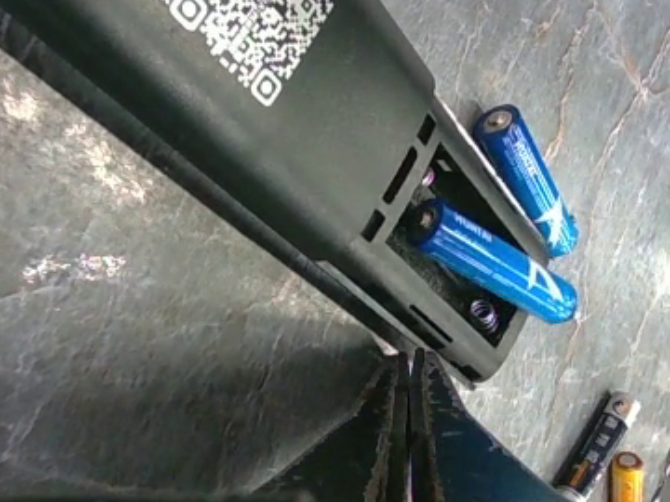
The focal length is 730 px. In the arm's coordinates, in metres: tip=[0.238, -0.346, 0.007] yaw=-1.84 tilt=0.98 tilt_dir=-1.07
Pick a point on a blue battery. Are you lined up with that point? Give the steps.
Blue battery: at (503, 132)
Spot straight below the gripper: (394, 364)
Offset right in the image ≈ 0.026 m
Offset up in the image ≈ 0.046 m
Image right, in the arm's axes = (cos(yaw), sin(yaw)) = (cos(-1.84), sin(-1.84)) = (-0.266, -0.964)
Image up, in the arm's axes = (-sin(yaw), cos(yaw)) = (0.964, -0.266)
Move = offset right * image right + offset up * image up = 0.026 * (-0.266, -0.964) + 0.046 * (0.964, -0.266) = (0.037, -0.037) m
Goal = tip + move = (0.238, -0.346) + (0.037, -0.037) = (0.275, -0.383) m
Length of the move = sqrt(0.037^2 + (-0.037)^2) = 0.052 m
Lined up (within 0.02 m)? 0.052 >= 0.02, so no
